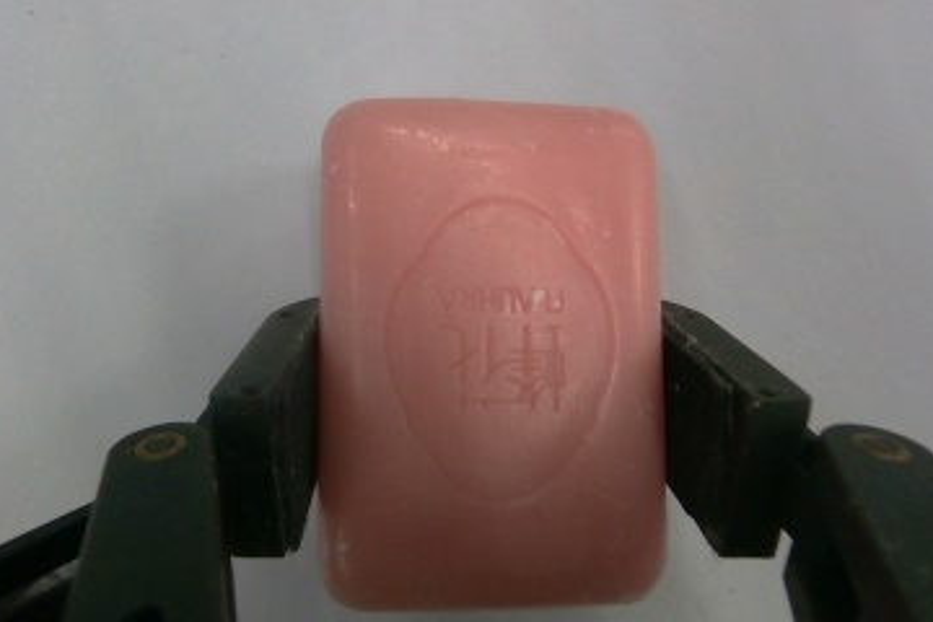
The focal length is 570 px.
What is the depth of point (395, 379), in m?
0.08
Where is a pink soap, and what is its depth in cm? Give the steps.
Position in the image: (493, 369)
Opposite edges: (322, 355), (659, 355)
Span in the image = 659 − 322 = 337 px
True span ≈ 4.9 cm
Depth = focal length × true span ÷ span in the image = 570 × 4.9 ÷ 337 = 8.3 cm
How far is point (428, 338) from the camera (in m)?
0.08
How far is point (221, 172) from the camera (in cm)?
10.9
